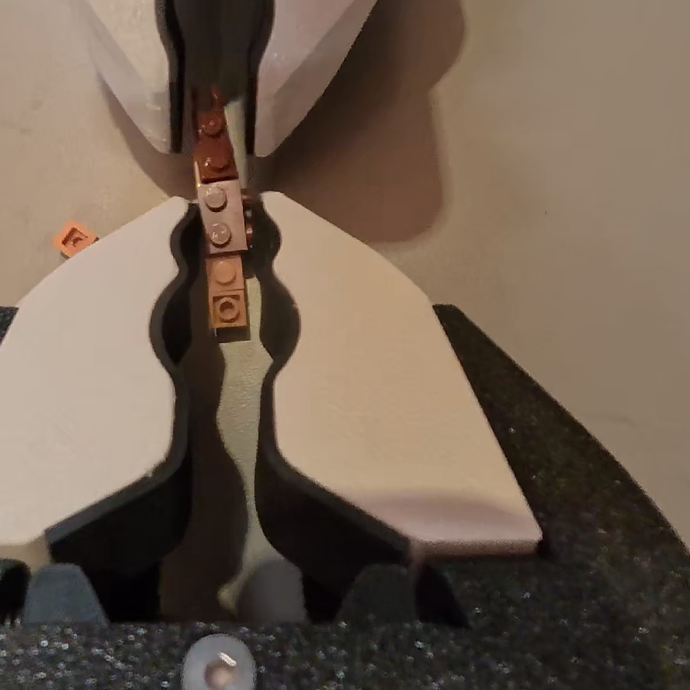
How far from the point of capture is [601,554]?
72mm

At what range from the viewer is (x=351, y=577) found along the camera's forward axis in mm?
76

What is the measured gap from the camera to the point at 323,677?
0.055 metres

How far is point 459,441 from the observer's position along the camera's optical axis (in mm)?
80

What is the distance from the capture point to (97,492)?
67 millimetres

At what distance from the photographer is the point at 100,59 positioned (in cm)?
11.2

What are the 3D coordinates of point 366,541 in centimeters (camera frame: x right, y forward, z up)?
(0.1, 7.1, -2.0)

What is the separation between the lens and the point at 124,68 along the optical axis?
11.0 centimetres

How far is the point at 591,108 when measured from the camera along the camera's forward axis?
0.528ft

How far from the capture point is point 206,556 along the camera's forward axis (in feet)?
0.458

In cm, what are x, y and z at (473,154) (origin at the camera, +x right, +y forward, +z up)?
(3.0, 15.6, 4.8)
